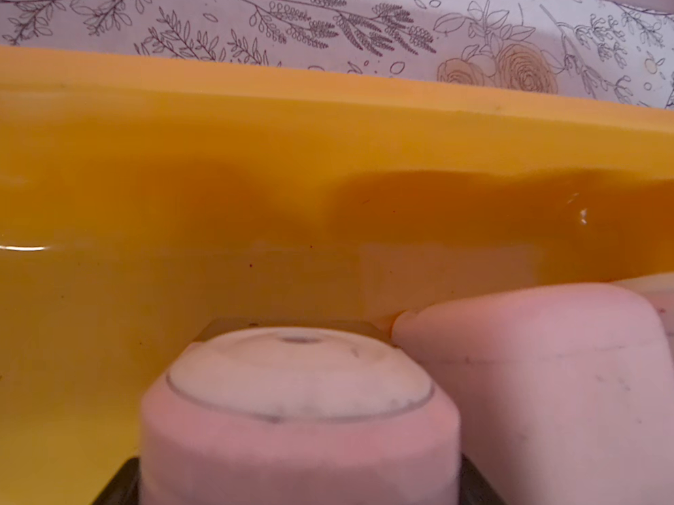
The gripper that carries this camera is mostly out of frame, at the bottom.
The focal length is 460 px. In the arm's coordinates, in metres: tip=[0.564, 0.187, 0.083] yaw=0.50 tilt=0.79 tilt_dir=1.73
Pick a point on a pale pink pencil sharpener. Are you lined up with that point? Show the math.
Pale pink pencil sharpener: at (298, 442)
Spot straight below the gripper: (287, 488)
Offset right in the picture ≈ -0.012 m (measured in the arm's xy plane; from this camera angle, the point appears right of the landing spot)
Offset up in the picture ≈ 0.014 m
Picture right, in the arm's axes = (cos(yaw), sin(yaw)) = (cos(0.50), sin(0.50)) = (0.878, 0.479)
Picture up, in the arm's axes = (-sin(yaw), cos(yaw)) = (-0.479, 0.878)
Move = offset right × picture right + offset up × picture up = -0.012 × (0.878, 0.479) + 0.014 × (-0.479, 0.878) = (-0.017, 0.007) m
Goal = tip + move = (0.564, 0.187) + (-0.017, 0.007) = (0.547, 0.194) m
Distance to move = √((-0.017)² + 0.007²) = 0.018 m
Lined up (within 0.02 m)? 0.018 < 0.02, so yes
